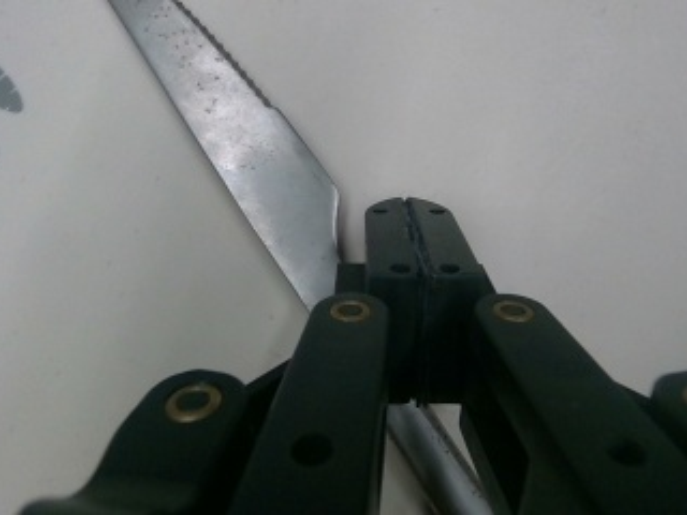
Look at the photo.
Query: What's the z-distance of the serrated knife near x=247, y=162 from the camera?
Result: around 11.6 cm
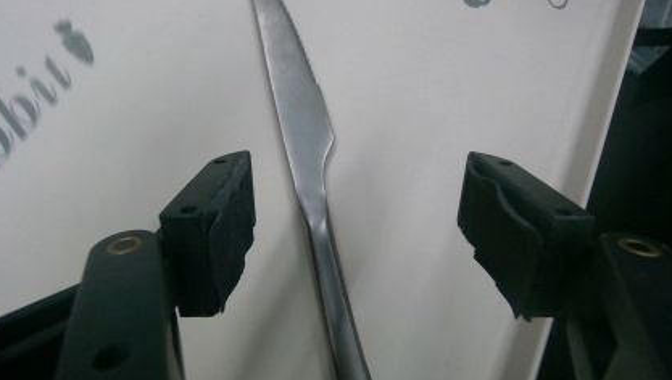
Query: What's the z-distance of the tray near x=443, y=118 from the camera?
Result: around 16.8 cm
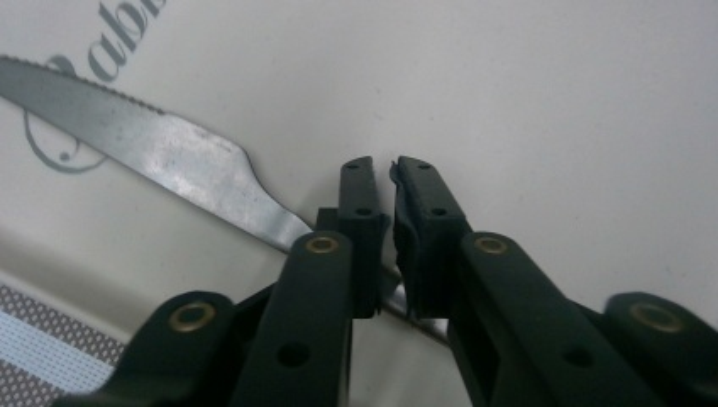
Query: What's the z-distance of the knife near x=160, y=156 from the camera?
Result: around 11.2 cm
